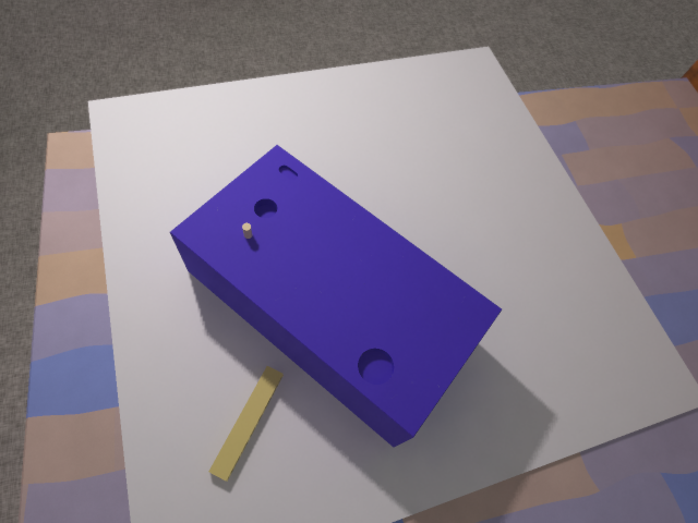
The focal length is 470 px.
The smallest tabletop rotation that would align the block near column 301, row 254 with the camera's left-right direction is 39°.
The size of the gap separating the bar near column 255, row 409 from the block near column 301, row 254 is 1.3 cm.
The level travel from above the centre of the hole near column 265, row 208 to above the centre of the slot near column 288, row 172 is 3.8 cm.
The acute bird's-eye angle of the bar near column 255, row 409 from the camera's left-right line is 65°.
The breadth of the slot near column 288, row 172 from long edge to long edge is 0.9 cm.
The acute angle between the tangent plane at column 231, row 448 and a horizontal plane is 0°.
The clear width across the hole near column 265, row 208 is 1.8 cm.
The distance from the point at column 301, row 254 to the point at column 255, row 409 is 12.0 cm.
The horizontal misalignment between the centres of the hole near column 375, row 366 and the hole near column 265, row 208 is 14.4 cm.
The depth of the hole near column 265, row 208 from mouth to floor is 0.9 cm.
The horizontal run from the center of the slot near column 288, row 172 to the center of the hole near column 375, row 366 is 16.7 cm.
